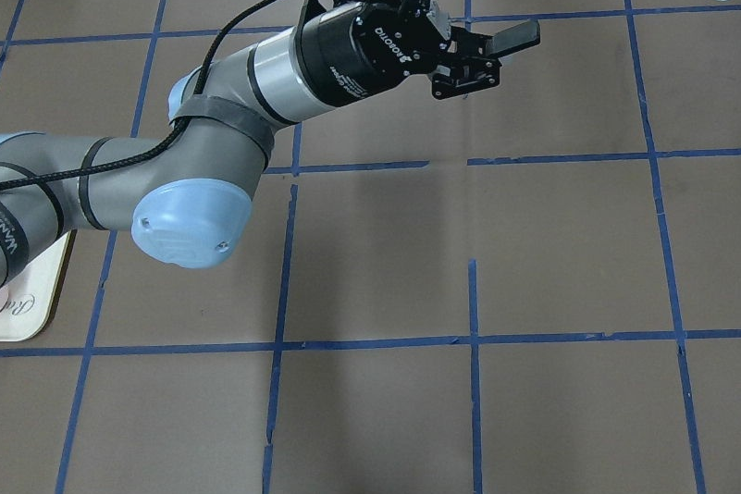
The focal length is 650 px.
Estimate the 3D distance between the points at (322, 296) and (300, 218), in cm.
11.2
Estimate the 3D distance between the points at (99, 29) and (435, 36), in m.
0.769
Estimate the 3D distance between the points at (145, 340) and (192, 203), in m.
0.435
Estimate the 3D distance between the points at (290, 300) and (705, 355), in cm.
51.1
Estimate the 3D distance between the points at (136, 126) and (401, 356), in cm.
51.8
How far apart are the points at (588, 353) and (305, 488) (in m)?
0.358
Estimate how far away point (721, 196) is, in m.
0.841
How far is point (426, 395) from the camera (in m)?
0.762
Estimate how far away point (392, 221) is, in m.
0.858
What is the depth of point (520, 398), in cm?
75.3
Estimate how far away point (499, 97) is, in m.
0.920
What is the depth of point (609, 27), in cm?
95.8
